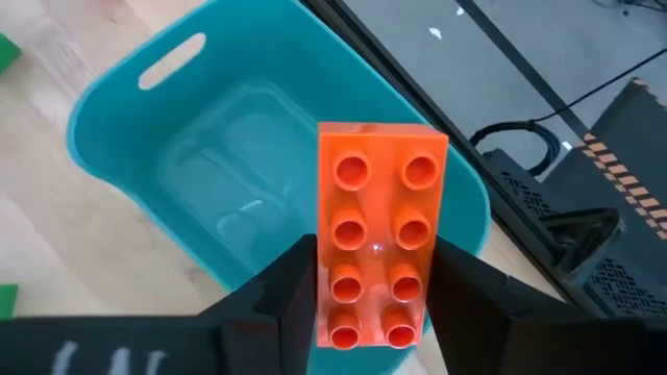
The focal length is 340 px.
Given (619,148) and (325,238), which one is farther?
(619,148)

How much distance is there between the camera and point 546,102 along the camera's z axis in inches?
57.52

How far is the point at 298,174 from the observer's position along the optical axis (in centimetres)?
25.6

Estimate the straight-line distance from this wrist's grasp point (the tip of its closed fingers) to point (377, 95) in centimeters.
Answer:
12.4

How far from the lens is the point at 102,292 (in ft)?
0.70

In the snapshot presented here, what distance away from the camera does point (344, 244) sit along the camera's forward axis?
85 mm

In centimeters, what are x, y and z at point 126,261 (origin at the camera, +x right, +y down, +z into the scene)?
(-13.8, 4.8, 22.1)

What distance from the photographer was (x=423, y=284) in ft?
0.31

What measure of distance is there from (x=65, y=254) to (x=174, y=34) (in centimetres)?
15.6

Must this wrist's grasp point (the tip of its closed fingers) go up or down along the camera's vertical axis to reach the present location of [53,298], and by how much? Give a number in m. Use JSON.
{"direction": "down", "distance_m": 0.050}

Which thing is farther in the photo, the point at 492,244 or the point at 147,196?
the point at 492,244

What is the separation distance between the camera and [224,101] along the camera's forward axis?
0.25m

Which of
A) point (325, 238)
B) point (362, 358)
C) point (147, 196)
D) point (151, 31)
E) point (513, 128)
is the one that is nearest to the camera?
point (325, 238)

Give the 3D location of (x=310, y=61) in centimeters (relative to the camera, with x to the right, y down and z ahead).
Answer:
(-1.6, -8.4, 22.2)

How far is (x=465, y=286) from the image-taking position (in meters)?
0.07

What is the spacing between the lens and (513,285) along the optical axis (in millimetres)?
68

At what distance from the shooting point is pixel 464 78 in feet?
4.58

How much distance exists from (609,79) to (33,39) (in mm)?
2046

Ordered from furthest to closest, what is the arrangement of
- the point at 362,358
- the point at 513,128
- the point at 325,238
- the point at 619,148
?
the point at 619,148
the point at 513,128
the point at 362,358
the point at 325,238

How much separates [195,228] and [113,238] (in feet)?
0.18

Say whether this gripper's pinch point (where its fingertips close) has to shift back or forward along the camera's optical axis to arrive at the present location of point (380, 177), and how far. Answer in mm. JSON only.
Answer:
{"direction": "back", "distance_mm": 25}

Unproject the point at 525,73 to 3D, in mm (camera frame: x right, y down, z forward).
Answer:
(837, -508, 1470)

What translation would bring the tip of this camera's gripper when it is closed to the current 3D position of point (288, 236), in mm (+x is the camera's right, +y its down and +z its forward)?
(-44, 16, 135)

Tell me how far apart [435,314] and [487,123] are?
4.724ft

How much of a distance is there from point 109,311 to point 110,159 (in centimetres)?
10.1

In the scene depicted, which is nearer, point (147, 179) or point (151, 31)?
point (147, 179)

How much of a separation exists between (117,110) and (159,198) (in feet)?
0.21
